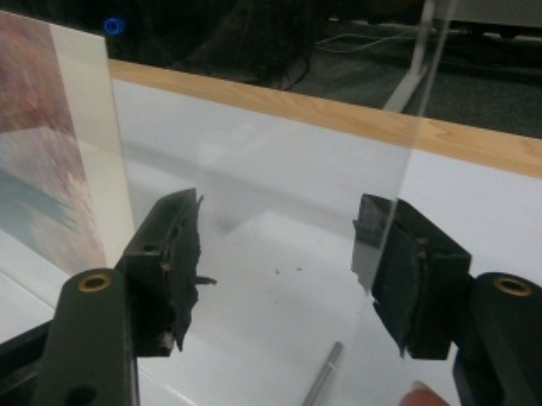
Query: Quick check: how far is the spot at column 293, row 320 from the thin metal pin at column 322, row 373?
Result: The spot at column 293, row 320 and the thin metal pin at column 322, row 373 sit about 34 mm from each other.
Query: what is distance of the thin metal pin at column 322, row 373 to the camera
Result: The photo places the thin metal pin at column 322, row 373 at a depth of 203 mm.
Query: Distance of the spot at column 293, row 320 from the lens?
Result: In this image, the depth of the spot at column 293, row 320 is roughly 226 mm.
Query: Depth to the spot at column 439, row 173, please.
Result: Looking through the camera, the spot at column 439, row 173 is about 308 mm away.
